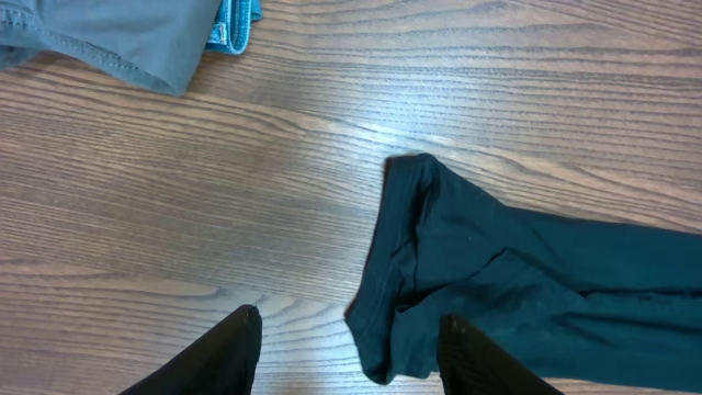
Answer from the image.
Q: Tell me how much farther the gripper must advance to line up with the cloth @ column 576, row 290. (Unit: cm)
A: 18.7 centimeters
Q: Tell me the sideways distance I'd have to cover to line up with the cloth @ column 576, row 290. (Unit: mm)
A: Right 208 millimeters
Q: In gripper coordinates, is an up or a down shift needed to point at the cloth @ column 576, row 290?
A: Down
